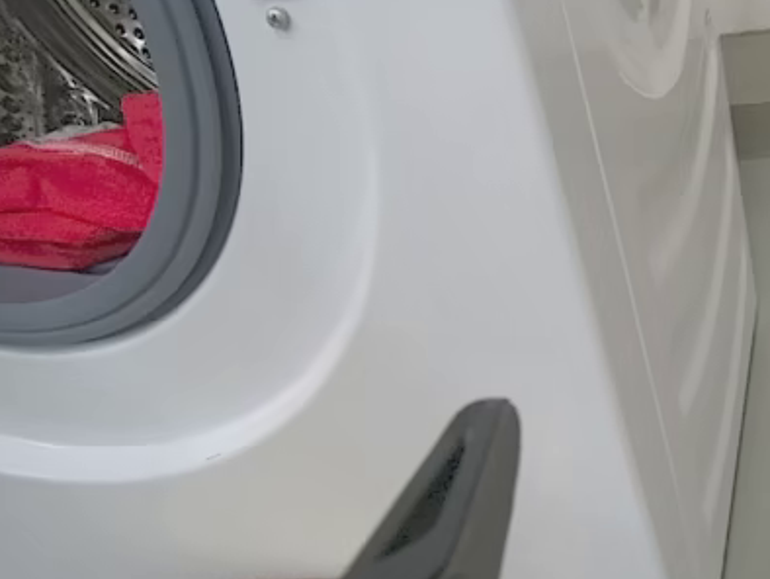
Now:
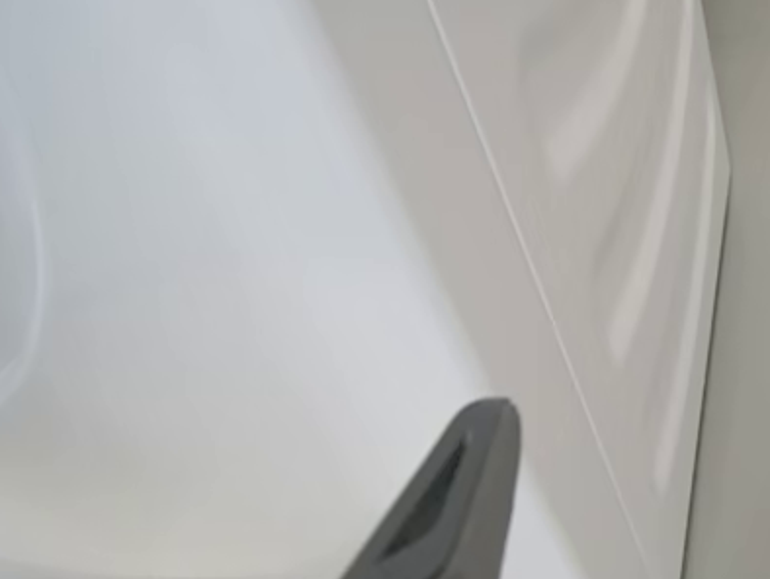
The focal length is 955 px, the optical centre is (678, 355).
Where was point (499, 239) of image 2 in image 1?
[624, 314]
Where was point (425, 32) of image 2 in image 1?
[598, 188]
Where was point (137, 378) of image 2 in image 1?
[388, 395]
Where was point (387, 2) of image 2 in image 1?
[584, 171]
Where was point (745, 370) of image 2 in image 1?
[769, 455]
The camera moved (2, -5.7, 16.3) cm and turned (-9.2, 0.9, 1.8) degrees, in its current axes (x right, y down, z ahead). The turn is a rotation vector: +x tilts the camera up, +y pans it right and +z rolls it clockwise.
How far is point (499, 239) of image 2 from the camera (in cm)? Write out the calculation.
Same point in image 1: (624, 314)
Lens distortion: small
Without the rotation = (624, 314) rotated by (9.2, -0.9, -1.8) degrees = (604, 160)
Parallax in x = 604 − 499 = 105 px
Pixels from centre = 604 − 678 = -74 px
Depth = (focal length × move right − pixels from centre × move ahead) / parallax = (955 × 2 − (-74) × 16.3) / 105 = (1910 − (-1206.2)) / 105 = 3116.2 / 105 = 29.7 cm
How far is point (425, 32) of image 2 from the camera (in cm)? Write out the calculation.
Same point in image 1: (598, 188)
Lens distortion: small
Without the rotation = (598, 188) rotated by (9.2, -0.9, -1.8) degrees = (571, 27)
Parallax in x = 571 − 425 = 146 px
Pixels from centre = 571 − 678 = -107 px
Depth = (focal length × move right − pixels from centre × move ahead) / parallax = (955 × 2 − (-107) × 16.3) / 146 = (1910 − (-1744.1)) / 146 = 3654.1 / 146 = 25.0 cm
